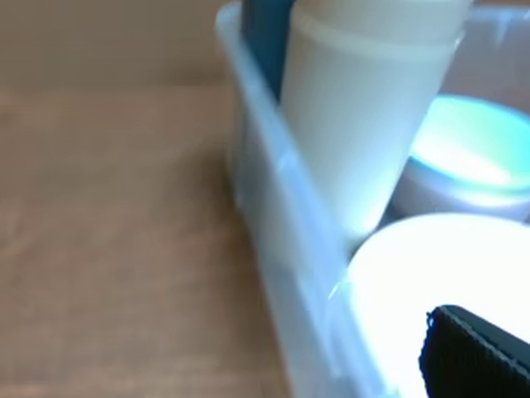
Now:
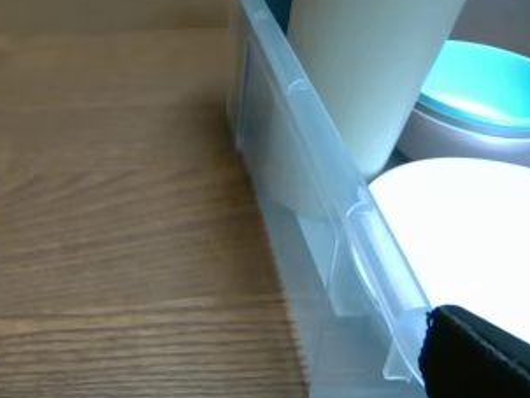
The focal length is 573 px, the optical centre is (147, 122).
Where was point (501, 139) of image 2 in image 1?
[490, 195]
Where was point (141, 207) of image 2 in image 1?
[144, 267]
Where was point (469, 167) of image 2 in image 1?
[458, 225]
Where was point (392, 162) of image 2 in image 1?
[385, 220]
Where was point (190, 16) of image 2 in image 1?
[191, 72]
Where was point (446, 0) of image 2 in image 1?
[426, 73]
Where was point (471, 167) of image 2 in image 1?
[460, 225]
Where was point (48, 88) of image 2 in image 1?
[54, 147]
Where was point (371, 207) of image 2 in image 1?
[354, 284]
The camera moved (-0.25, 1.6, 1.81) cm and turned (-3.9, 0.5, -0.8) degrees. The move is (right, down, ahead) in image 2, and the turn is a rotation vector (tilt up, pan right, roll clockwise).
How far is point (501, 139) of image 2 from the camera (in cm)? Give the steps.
Match in image 1: (490, 195)
Lens distortion: small
Corrected for the turn = (490, 195) rotated by (3.9, -0.5, 0.8) degrees = (480, 160)
Disparity in x = 480 - 501 = -21 px
Pixels from centre = 480 - 147 = 333 px
Depth = (focal length × move right - pixels from centre × move ahead) / disparity = (573 × (-0.25) - 333 × 1.81) / (-21) = (-143.25 - 602.73) / (-21) = -745.98 / (-21) = 35.5 cm
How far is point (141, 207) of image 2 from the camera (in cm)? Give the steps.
Match in image 1: (144, 267)
Lens distortion: small
Corrected for the turn = (144, 267) rotated by (3.9, -0.5, 0.8) degrees = (137, 226)
Disparity in y = 226 - 207 = 19 px
Pixels from centre = 226 - 122 = 104 px
Depth = (focal length × move down - pixels from centre × move ahead) / disparity = (573 × 1.6 - 104 × 1.81) / 19 = (916.8 - 188.24) / 19 = 728.56 / 19 = 38.3 cm
